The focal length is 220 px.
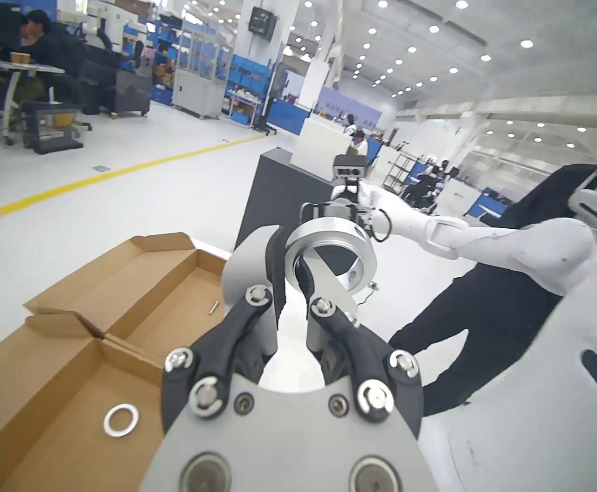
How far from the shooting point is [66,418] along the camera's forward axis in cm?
31.7

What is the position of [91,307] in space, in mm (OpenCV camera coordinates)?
(-433, 126, 459)

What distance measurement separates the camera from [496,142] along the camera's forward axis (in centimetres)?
607.6

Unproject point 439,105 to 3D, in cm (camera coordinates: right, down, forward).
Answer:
(452.2, -441.0, 649.3)

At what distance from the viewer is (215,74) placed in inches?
202.26

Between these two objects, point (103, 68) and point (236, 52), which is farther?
point (236, 52)

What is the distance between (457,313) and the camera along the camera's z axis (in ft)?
3.151

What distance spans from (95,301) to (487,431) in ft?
2.586

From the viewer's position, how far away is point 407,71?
246.57 inches

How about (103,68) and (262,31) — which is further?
(262,31)

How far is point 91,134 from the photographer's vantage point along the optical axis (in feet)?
8.438

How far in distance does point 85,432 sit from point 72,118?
3107 millimetres

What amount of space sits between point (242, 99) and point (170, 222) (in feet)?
18.258

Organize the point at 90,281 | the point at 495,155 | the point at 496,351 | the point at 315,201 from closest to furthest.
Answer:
the point at 90,281
the point at 496,351
the point at 315,201
the point at 495,155

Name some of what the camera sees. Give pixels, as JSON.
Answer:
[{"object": "wide silver collar ring", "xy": [328, 251]}]

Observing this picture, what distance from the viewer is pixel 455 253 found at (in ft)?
1.969

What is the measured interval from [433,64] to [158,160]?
785.0 cm

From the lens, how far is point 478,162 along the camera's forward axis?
6243mm
